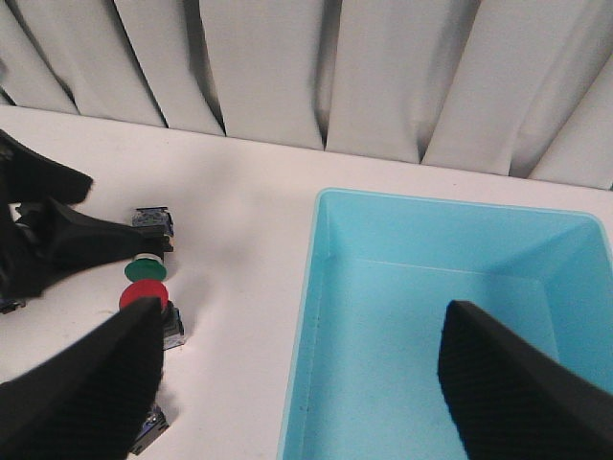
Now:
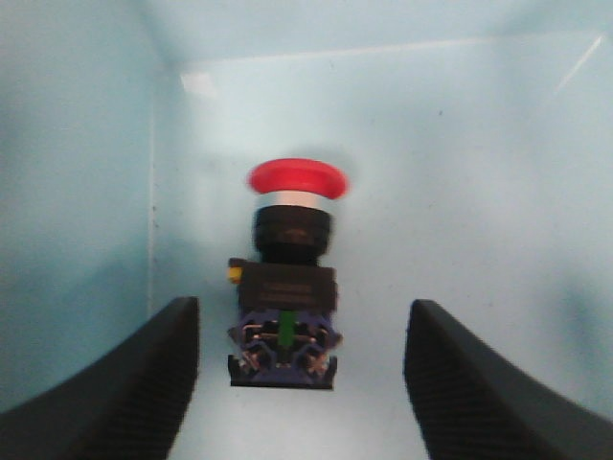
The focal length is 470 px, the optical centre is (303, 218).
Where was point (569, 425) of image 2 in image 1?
on the gripper
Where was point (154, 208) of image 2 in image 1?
[317, 319]
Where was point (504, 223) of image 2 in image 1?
hidden
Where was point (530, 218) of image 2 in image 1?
hidden
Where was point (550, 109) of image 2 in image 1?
[513, 311]
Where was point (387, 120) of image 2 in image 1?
[431, 299]
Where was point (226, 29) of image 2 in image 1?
[363, 245]
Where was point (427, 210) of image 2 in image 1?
hidden
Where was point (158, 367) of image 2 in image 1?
on the gripper
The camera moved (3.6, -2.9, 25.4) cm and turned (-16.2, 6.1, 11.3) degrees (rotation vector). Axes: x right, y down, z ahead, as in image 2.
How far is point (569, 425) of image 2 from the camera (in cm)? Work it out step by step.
Same point in image 1: it moves with the camera, so can't triangulate
Depth ≈ 6.6 cm
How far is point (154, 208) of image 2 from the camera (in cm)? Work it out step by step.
Same point in image 1: (317, 319)
Lens distortion: small
With the camera's turn undone = (317, 319) rotated by (16.2, -6.1, -11.3) degrees = (273, 186)
Disparity in x = 273 - 154 = 119 px
Pixels from centre = 273 - 303 = -30 px
Depth = (focal length · move right - pixels from centre · move ahead) / disparity = (470 · 3.6 - (-30) · 25.4) / 119 = (1692 - (-762)) / 119 = 2454 / 119 = 20.6 cm
